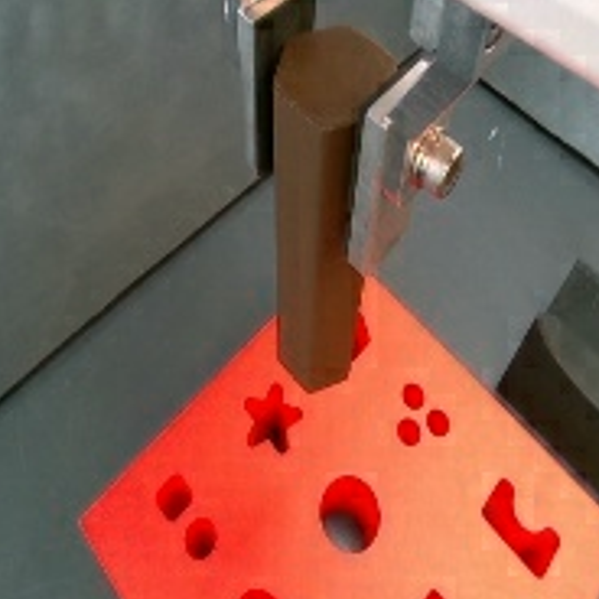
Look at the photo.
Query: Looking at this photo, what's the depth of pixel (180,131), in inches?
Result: About 17.0 in
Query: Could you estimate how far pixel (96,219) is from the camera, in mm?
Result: About 399 mm
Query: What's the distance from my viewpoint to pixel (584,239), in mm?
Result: About 473 mm
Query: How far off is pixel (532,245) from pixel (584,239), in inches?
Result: About 2.0 in
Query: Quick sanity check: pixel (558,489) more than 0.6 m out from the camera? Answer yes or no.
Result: No
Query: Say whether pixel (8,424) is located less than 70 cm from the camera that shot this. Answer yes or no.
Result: Yes
